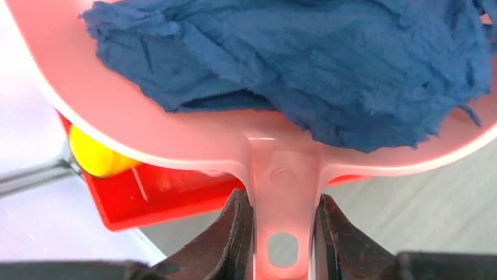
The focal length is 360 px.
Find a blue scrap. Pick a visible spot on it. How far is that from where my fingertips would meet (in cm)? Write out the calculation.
Where the fingertips would meet: pixel (286, 197), depth ≈ 14.9 cm
Blue scrap: pixel (365, 59), depth ≈ 9.8 cm
Ahead = object depth - fingertip depth = 9.8 - 14.9 = -5.1 cm
Right of the fingertips ≈ 2.3 cm
Down from the fingertips ≈ -4.4 cm
Total distance = √(ahead² + right² + down²) = √((-5.1)² + 2.3² + (-4.4)²) = 7.1 cm
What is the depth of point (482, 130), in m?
0.105
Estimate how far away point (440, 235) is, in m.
0.421
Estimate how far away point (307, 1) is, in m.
0.102
